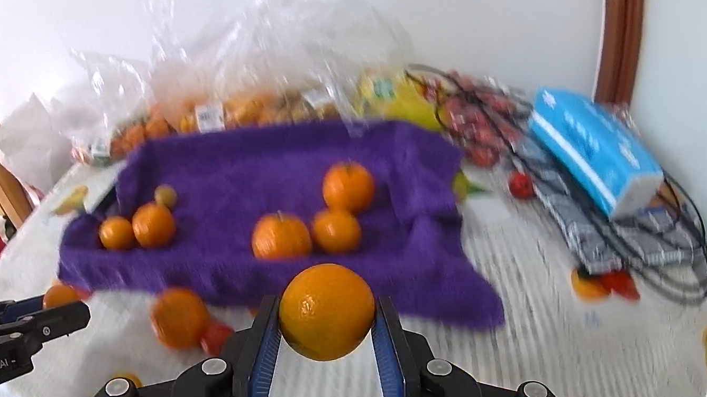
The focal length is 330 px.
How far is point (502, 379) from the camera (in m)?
0.161
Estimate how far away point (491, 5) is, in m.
0.365
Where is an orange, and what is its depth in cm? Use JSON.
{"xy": [327, 312], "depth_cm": 10.2}
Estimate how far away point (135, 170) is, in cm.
33.5
